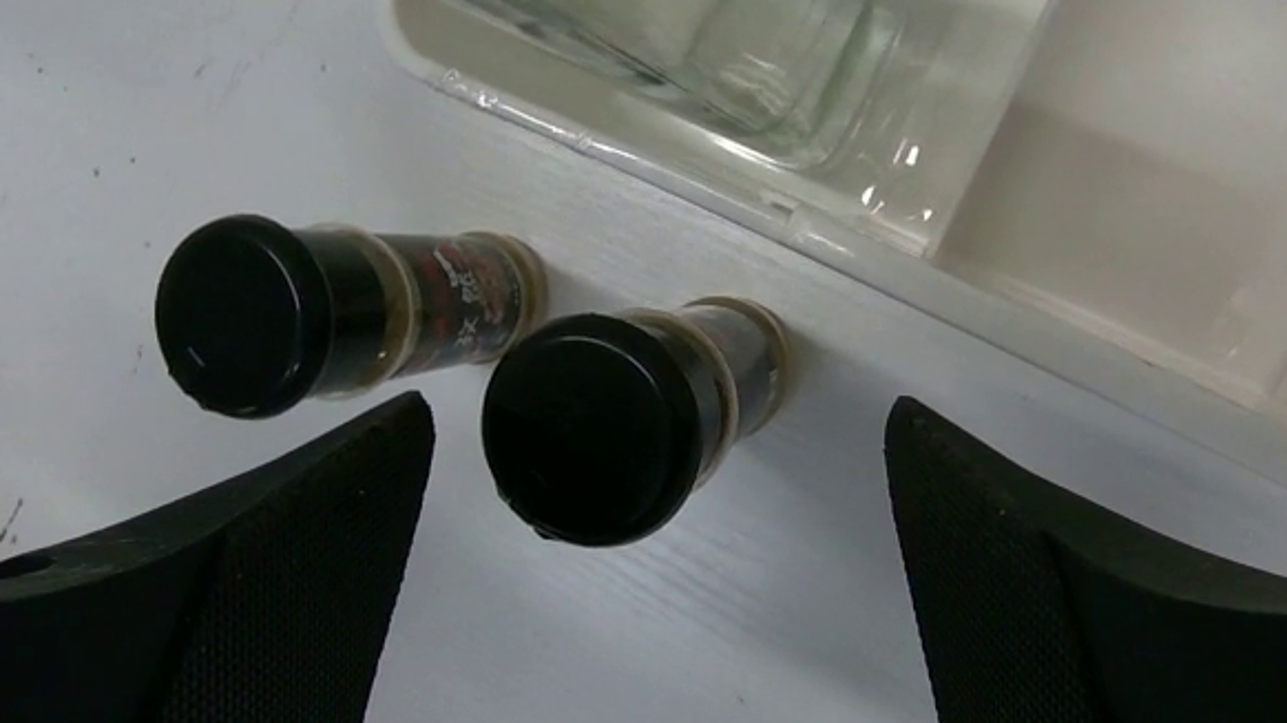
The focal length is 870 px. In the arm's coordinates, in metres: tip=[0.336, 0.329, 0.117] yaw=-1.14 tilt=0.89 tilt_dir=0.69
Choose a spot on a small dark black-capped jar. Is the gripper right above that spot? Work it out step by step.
Small dark black-capped jar: pixel (613, 414)
Going straight down, the gripper lands at: (655, 414)
Error right in the picture ≈ -0.006 m
Error up in the picture ≈ 0.001 m
Picture right, in the arm's axes = (cos(yaw), sin(yaw)) = (cos(-1.14), sin(-1.14)) = (0.418, -0.909)
Picture up, in the arm's axes = (-sin(yaw), cos(yaw)) = (0.909, 0.418)
Move = error right × picture right + error up × picture up = -0.006 × (0.418, -0.909) + 0.001 × (0.909, 0.418) = (-0.002, 0.006) m
Goal = tip + move = (0.336, 0.329) + (-0.002, 0.006) = (0.334, 0.335) m
Length of the move = √((-0.002)² + 0.006²) = 0.006 m
Lined up (within 0.02 m)? 0.006 < 0.02, so yes
